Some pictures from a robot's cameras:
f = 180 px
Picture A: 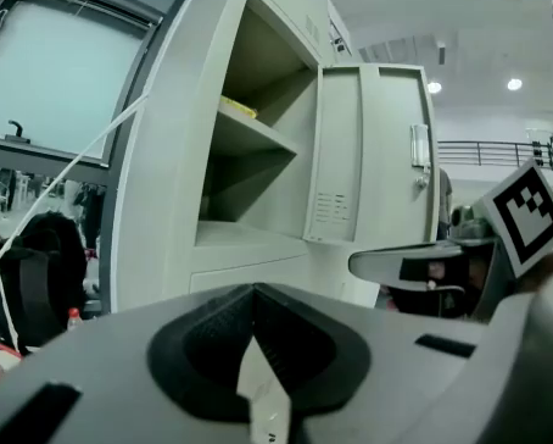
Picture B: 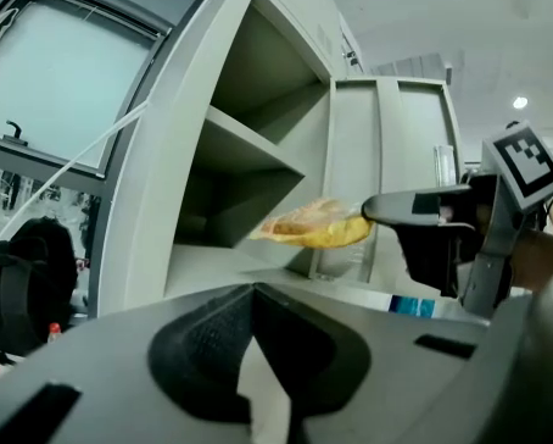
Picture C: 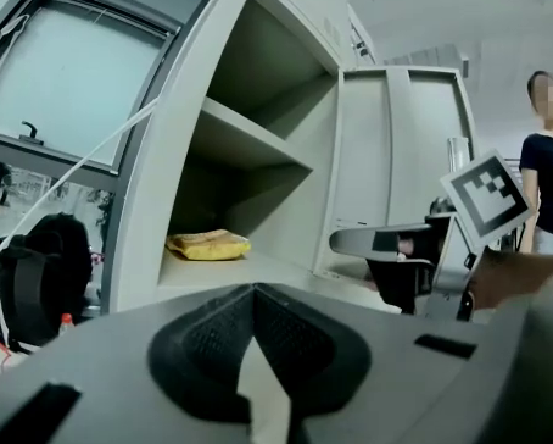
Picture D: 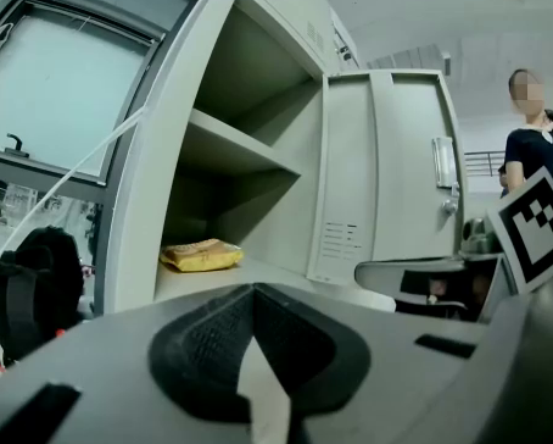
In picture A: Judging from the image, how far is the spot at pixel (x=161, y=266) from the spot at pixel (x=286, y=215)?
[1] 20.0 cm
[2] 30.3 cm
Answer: 2
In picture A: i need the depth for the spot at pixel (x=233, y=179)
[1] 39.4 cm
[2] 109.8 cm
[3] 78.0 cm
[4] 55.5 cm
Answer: 4
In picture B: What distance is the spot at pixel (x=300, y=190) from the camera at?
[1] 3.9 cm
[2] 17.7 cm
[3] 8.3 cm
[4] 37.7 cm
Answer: 4
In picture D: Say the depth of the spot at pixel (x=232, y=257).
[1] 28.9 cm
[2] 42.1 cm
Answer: 1
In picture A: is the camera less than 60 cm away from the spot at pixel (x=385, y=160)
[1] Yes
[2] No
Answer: 1
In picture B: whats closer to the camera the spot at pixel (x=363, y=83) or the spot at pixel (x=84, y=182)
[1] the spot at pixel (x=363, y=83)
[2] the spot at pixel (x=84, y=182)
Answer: 1
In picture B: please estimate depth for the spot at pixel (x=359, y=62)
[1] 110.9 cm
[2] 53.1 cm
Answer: 2
